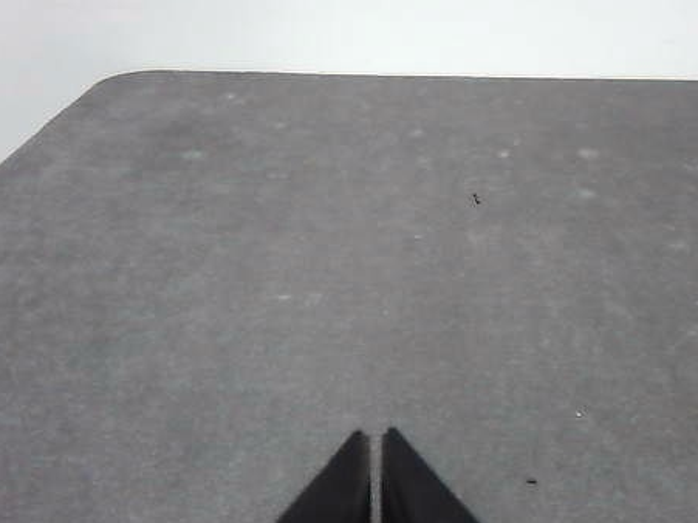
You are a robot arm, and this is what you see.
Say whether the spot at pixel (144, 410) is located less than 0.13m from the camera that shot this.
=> nope
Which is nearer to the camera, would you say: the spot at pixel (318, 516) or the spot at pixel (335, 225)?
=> the spot at pixel (318, 516)
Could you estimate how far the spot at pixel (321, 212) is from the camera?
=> 0.451m
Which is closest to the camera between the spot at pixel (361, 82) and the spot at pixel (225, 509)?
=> the spot at pixel (225, 509)
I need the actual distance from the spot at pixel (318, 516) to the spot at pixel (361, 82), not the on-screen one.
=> 0.626m
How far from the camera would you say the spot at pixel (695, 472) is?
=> 0.265m
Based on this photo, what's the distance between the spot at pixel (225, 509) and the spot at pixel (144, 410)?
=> 0.066m
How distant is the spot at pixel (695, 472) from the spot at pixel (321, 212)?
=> 0.265m
